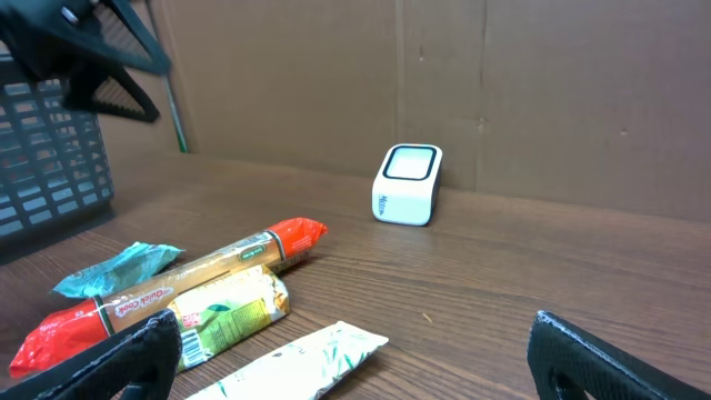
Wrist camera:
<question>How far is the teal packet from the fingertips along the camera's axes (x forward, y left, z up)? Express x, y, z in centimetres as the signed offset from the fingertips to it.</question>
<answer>[31.4, 28.5, -5.8]</answer>
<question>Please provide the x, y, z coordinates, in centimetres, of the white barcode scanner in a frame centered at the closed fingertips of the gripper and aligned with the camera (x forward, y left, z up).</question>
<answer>[42.5, -7.8, 5.1]</answer>
